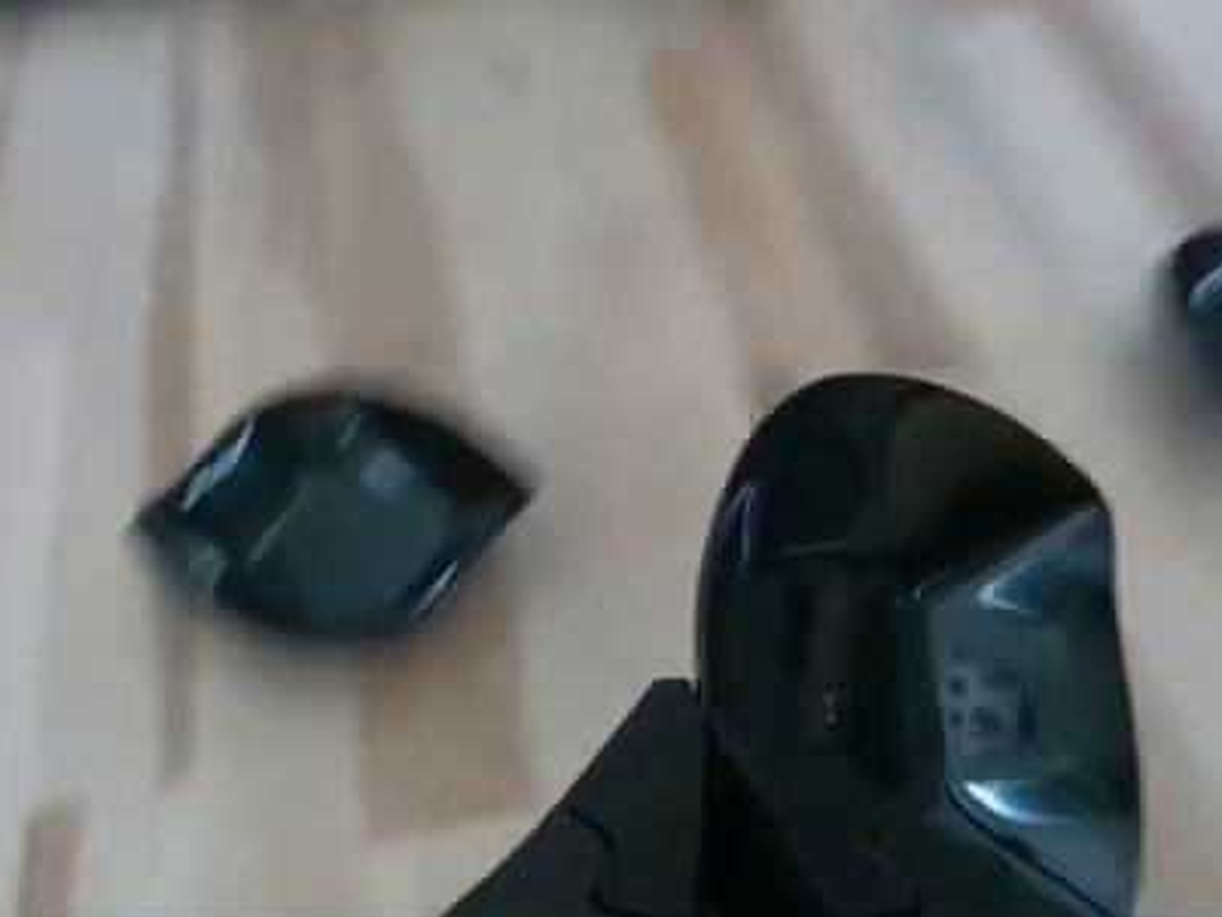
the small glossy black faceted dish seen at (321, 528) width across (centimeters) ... 7
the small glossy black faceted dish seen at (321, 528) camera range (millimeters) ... 272
